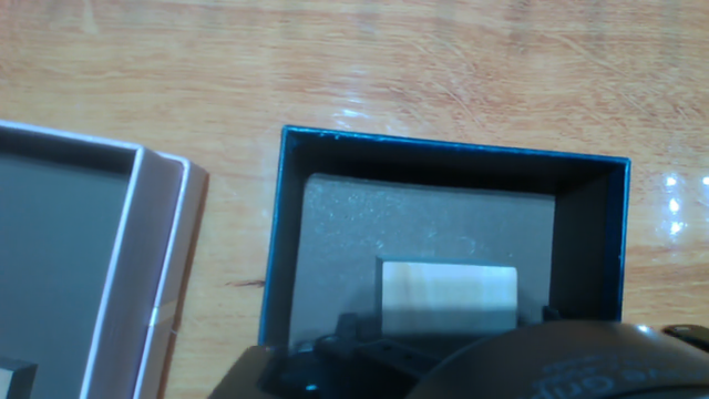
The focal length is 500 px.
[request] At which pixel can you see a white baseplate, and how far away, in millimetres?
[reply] No white baseplate visible
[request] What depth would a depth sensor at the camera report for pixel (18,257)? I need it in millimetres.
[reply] 271 mm
